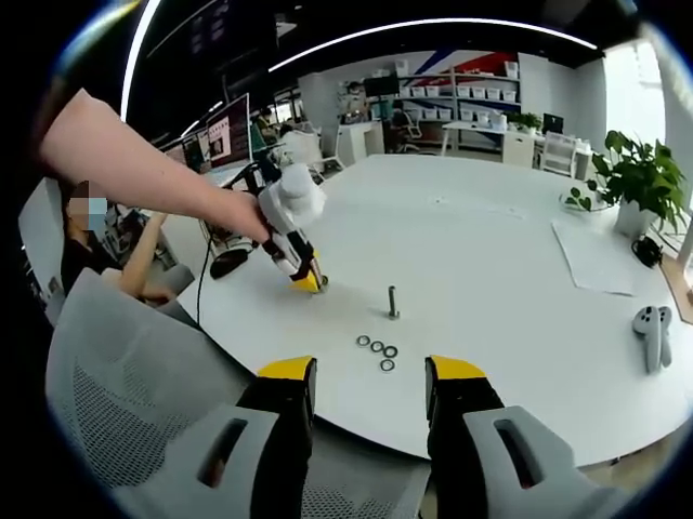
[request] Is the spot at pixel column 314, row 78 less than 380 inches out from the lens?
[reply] yep
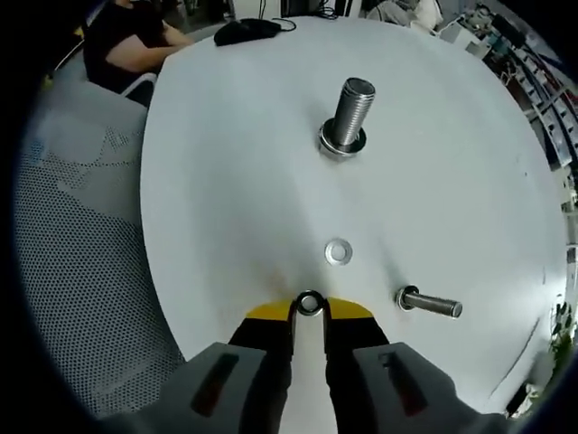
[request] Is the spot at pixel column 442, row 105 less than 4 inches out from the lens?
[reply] nope
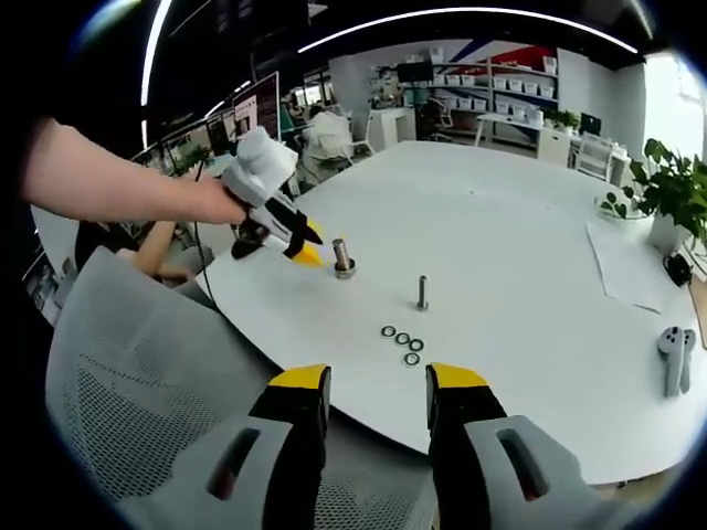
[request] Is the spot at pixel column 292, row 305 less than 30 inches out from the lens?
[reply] yep
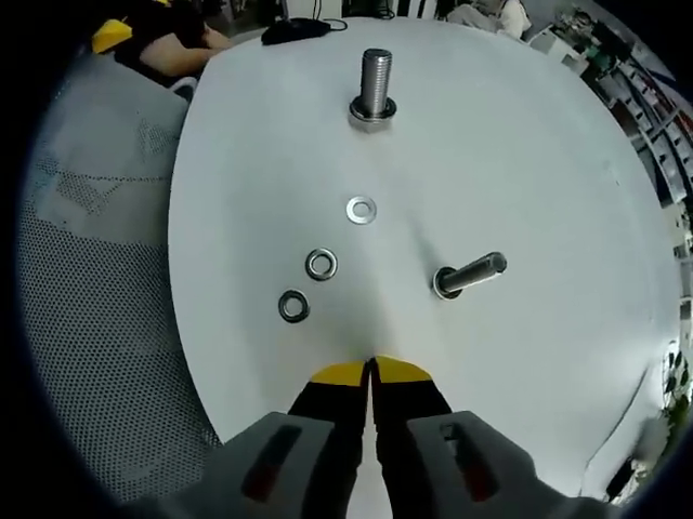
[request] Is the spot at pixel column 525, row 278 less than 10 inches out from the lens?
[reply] yep
